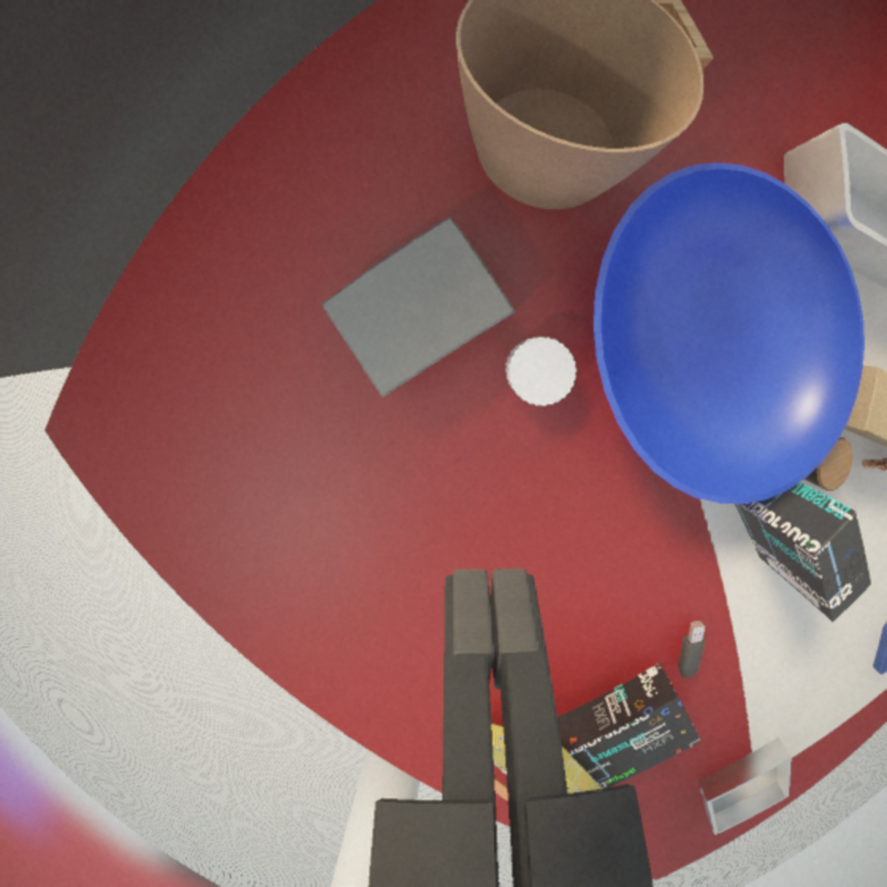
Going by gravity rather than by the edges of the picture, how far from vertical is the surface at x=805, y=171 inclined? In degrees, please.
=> 0 degrees.
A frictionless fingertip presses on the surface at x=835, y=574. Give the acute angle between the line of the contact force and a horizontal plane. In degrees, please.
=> 90 degrees.
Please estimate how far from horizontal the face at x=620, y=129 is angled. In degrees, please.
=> 83 degrees.
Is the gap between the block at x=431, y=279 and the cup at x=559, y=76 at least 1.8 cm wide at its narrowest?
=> Yep.
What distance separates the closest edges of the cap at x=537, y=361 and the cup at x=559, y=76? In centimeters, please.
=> 6.4 cm.
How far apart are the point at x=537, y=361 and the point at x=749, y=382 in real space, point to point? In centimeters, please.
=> 12.5 cm.
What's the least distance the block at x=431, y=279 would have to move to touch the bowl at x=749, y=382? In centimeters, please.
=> 3.4 cm.
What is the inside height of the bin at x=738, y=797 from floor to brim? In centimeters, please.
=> 2.4 cm.
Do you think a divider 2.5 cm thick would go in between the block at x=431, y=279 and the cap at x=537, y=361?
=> Nope.
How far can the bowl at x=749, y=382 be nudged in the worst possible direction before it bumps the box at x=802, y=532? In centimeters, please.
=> 0.6 cm.
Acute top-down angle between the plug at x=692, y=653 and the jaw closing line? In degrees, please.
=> 84 degrees.
